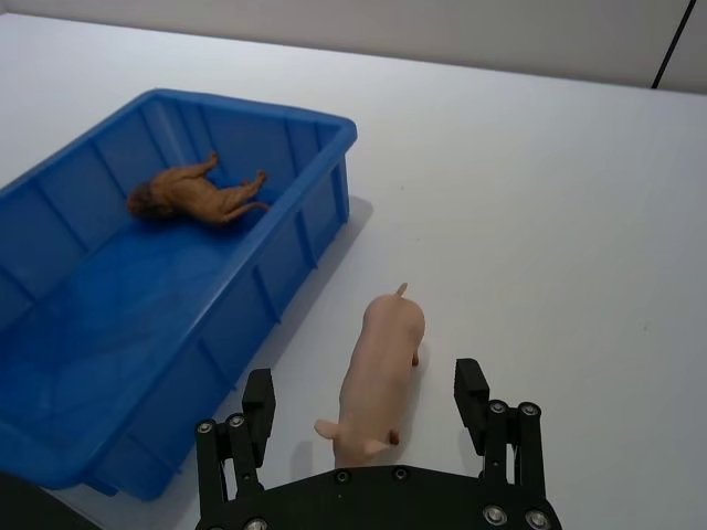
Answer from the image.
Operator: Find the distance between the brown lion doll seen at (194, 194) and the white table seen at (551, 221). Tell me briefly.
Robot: Looks like 25 centimeters.
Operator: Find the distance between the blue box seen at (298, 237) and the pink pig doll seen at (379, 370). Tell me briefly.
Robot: Looks like 10 centimeters.
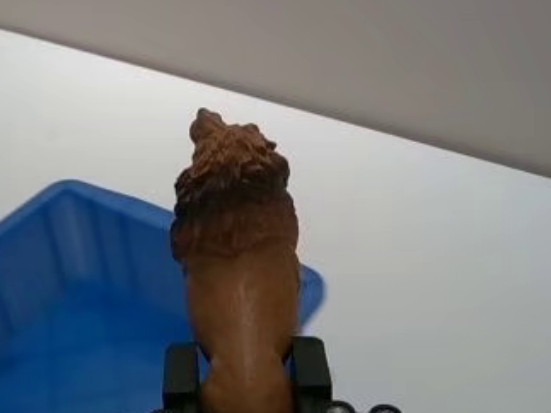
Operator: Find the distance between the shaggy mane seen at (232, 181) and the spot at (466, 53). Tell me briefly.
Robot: Looks like 38 centimeters.
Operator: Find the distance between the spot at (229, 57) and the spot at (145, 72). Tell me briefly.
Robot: Looks like 9 centimeters.
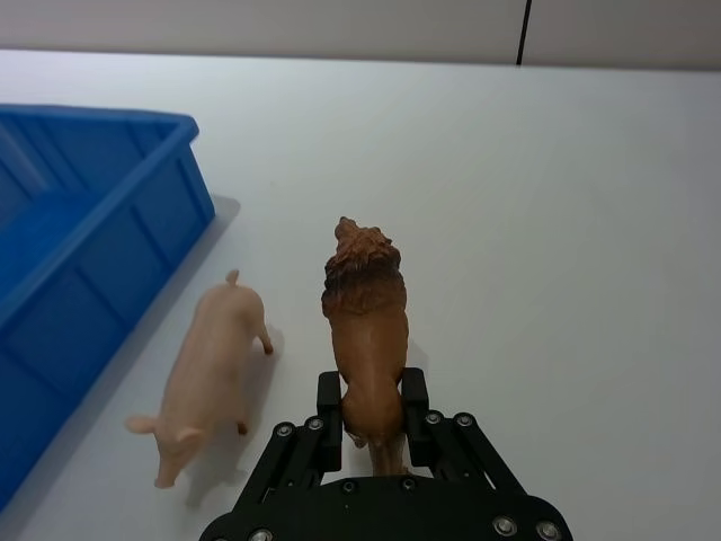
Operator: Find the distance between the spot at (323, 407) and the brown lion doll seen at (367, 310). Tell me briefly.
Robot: Looks like 4 centimeters.
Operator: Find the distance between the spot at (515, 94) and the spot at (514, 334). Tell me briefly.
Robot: Looks like 26 centimeters.
